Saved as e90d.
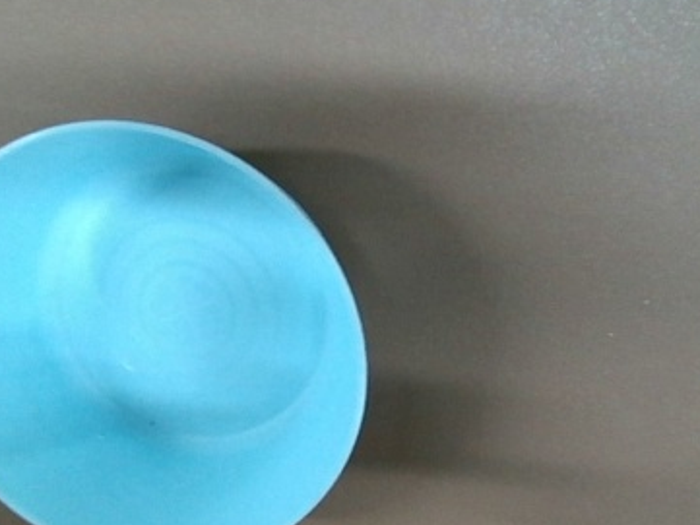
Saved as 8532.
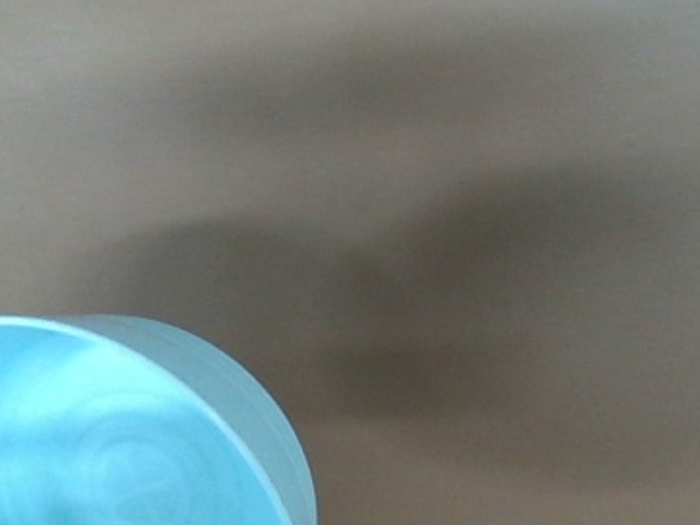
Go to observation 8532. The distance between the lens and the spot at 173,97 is 27.8 centimetres.
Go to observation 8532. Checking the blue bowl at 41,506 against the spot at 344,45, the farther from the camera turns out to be the spot at 344,45.
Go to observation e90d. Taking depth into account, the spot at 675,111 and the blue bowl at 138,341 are 17.6 centimetres apart.
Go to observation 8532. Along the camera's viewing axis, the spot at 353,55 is 25.6 centimetres out.
